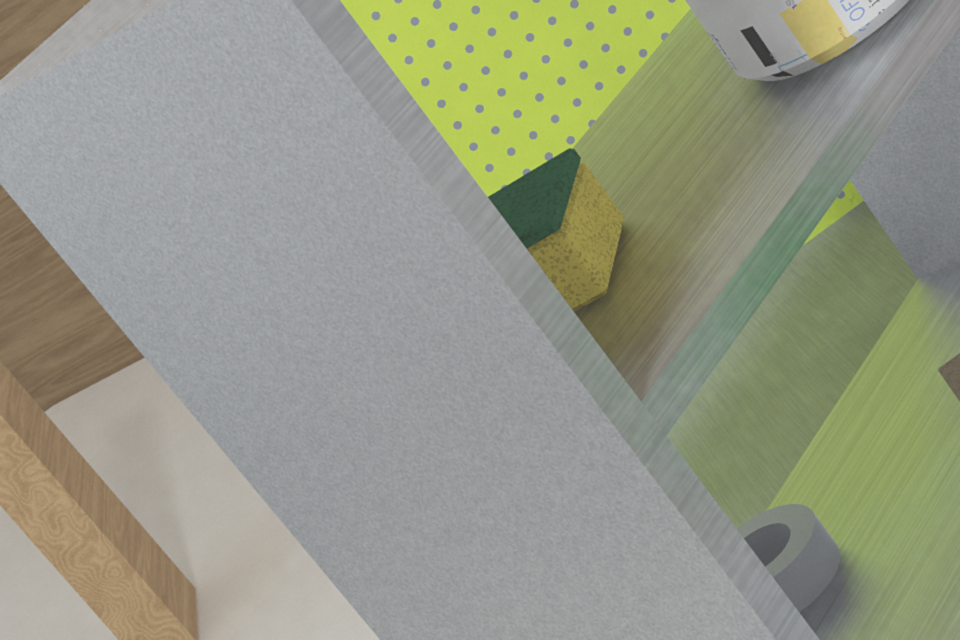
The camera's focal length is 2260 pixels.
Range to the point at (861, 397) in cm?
100.5

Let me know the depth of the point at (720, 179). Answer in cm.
79.6

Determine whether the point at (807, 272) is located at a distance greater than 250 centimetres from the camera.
No.

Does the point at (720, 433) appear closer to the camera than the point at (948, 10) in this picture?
No.

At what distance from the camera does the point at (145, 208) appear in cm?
73.0

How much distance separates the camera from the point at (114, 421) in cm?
462.6

